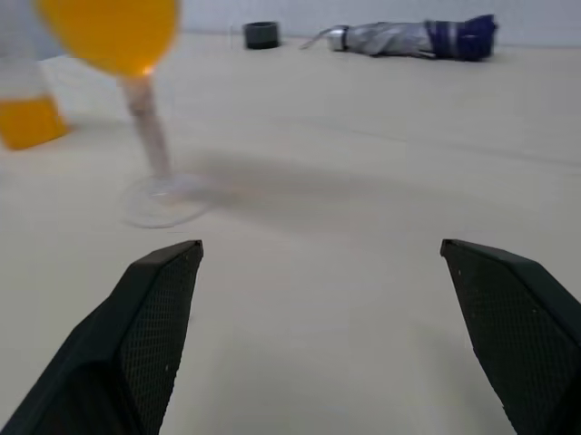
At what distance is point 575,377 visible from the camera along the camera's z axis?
5.7 centimetres

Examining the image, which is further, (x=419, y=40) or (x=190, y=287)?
(x=419, y=40)

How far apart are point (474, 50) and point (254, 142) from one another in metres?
0.35

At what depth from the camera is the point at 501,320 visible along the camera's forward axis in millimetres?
74

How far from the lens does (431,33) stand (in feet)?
1.59

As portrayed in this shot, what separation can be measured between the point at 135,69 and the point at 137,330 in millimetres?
159

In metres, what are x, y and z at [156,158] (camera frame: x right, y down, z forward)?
(-0.079, -0.037, 0.220)

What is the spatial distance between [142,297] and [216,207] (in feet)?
0.55

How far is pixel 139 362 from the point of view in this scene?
0.202 ft

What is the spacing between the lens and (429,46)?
1.602 feet

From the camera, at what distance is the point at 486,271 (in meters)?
0.08

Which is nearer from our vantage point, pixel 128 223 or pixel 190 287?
pixel 190 287

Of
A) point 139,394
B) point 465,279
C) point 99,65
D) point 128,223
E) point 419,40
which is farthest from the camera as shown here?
point 419,40

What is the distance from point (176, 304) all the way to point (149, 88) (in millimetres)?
155

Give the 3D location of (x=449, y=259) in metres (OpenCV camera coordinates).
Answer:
(0.046, 0.012, 0.099)

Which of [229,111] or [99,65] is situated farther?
[229,111]

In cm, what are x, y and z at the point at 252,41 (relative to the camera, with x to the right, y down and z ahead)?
(-5.7, -31.2, 62.8)

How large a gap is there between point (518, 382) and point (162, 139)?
20.6 centimetres

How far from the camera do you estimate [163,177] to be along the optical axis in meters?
0.23

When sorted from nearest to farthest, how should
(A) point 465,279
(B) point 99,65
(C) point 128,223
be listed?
(A) point 465,279, (B) point 99,65, (C) point 128,223

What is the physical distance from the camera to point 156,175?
0.752ft

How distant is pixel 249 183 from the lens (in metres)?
0.25

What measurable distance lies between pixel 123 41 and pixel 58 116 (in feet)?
0.80
